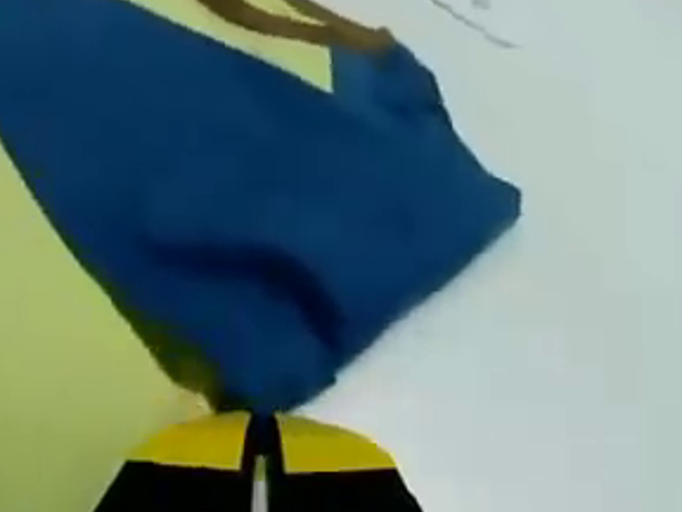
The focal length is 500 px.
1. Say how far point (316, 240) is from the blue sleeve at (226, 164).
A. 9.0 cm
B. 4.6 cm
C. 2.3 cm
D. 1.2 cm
B. 4.6 cm
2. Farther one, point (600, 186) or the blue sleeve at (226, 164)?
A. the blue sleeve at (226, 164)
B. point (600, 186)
B. point (600, 186)
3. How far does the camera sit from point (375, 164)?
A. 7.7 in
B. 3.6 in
A. 7.7 in
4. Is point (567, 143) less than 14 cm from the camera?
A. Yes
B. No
B. No
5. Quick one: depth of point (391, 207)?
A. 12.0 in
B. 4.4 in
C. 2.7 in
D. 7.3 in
D. 7.3 in
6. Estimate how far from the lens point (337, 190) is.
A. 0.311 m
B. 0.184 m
B. 0.184 m
